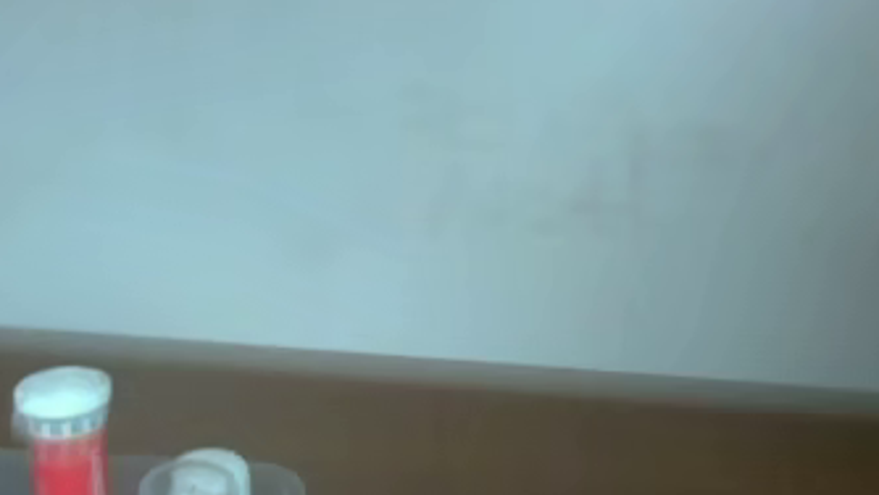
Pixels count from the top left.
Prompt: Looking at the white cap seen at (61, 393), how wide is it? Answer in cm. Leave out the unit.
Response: 3.3

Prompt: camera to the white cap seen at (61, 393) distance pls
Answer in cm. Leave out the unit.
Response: 31.3

